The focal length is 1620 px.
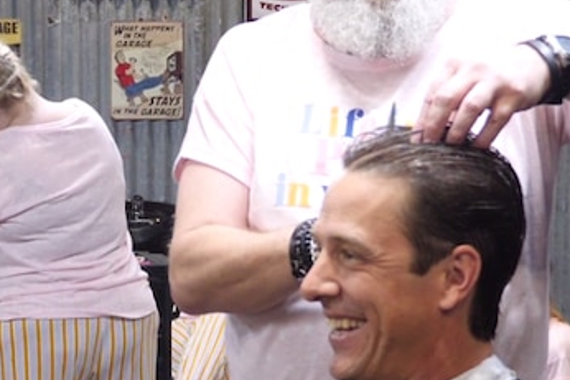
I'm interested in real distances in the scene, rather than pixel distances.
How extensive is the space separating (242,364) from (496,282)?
483mm

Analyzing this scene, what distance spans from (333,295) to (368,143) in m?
0.18

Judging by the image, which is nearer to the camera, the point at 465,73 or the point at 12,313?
the point at 465,73

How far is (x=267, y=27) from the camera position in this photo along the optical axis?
222 centimetres

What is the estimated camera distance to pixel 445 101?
5.72ft

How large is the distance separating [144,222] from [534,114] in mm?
4407

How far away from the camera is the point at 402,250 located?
69.0 inches

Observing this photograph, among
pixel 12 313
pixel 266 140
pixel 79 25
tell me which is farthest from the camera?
pixel 79 25

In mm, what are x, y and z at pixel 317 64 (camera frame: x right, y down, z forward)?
(42, -164, 2135)

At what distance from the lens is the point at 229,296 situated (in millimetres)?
2032

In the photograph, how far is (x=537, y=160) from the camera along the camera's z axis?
2097mm

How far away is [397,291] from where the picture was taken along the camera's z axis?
5.79 ft

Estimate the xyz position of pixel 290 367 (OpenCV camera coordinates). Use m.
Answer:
(0.01, 0.23, 2.10)

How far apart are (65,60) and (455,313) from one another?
5739 mm

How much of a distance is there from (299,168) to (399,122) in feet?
0.47

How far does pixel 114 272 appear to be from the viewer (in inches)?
161

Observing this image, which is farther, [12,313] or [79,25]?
[79,25]

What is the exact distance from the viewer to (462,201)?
1.76 metres

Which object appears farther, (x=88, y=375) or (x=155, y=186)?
(x=155, y=186)

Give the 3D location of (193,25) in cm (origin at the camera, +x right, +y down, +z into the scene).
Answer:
(-42, -75, 751)

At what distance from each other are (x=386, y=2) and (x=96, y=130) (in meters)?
2.16

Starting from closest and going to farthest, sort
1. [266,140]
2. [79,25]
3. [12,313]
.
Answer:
[266,140]
[12,313]
[79,25]

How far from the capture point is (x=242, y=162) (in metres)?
2.14
